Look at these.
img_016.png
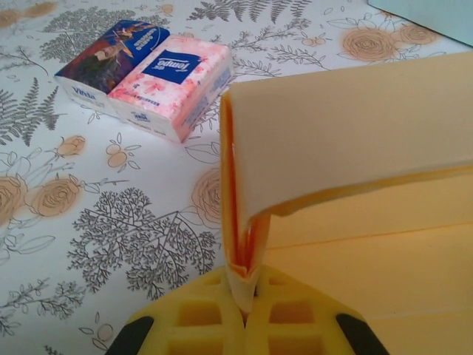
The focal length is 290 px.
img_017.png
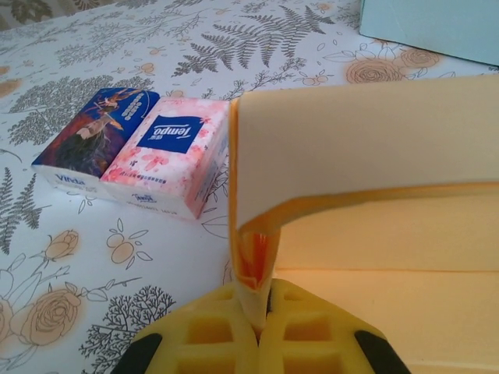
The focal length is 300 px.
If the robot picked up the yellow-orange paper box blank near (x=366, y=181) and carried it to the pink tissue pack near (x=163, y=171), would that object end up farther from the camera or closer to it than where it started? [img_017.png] farther
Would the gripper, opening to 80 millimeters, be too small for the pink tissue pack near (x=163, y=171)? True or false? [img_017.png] False.
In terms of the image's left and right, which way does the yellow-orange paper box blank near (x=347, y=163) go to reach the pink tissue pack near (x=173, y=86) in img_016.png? left
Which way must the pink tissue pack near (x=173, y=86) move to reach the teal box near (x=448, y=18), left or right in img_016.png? right
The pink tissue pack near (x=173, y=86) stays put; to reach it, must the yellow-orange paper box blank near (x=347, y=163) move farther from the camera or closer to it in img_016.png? farther
